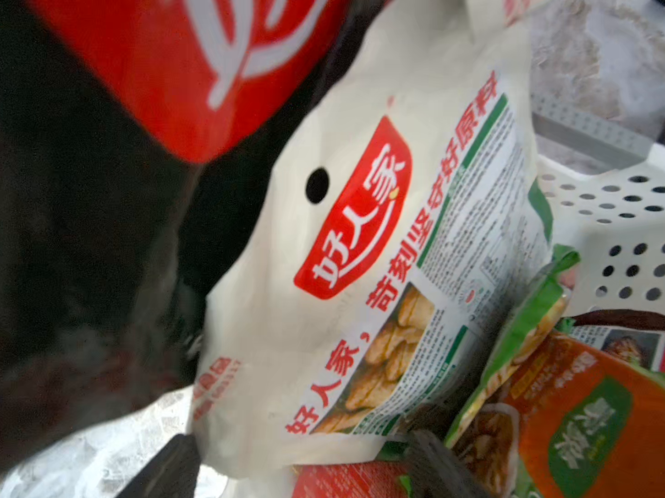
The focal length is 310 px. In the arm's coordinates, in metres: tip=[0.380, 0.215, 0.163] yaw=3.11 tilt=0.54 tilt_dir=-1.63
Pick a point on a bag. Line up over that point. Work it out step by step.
Bag: pixel (398, 248)
Going straight down, the gripper lands at: (303, 359)
Offset right in the picture ≈ 0.030 m
Offset up in the picture ≈ 0.059 m
Picture right, in the arm's axes = (cos(yaw), sin(yaw)) = (cos(3.11), sin(3.11)) = (-1.000, 0.032)
Picture up, in the arm's axes = (-sin(yaw), cos(yaw)) = (-0.032, -1.000)
Move = offset right · picture right + offset up · picture up = 0.030 · (-1.000, 0.032) + 0.059 · (-0.032, -1.000) = (-0.032, -0.058) m
Goal = tip + move = (0.380, 0.215) + (-0.032, -0.058) = (0.348, 0.157) m
Length of the move = √((-0.032)² + (-0.058)²) = 0.066 m
Lined up before moving (within 0.02 m)? 0.066 ≥ 0.02, so no
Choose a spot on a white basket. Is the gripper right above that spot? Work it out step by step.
White basket: pixel (655, 222)
Going straight down, the gripper lands at: (303, 359)
Offset right in the picture ≈ 0.227 m
Offset up in the picture ≈ 0.092 m
Picture right, in the arm's axes = (cos(yaw), sin(yaw)) = (cos(3.11), sin(3.11)) = (-1.000, 0.032)
Picture up, in the arm's axes = (-sin(yaw), cos(yaw)) = (-0.032, -1.000)
Move = offset right · picture right + offset up · picture up = 0.227 · (-1.000, 0.032) + 0.092 · (-0.032, -1.000) = (-0.230, -0.085) m
Goal = tip + move = (0.380, 0.215) + (-0.230, -0.085) = (0.150, 0.130) m
Length of the move = √((-0.230)² + (-0.085)²) = 0.245 m
Lined up (within 0.02 m)? 0.245 ≥ 0.02, so no
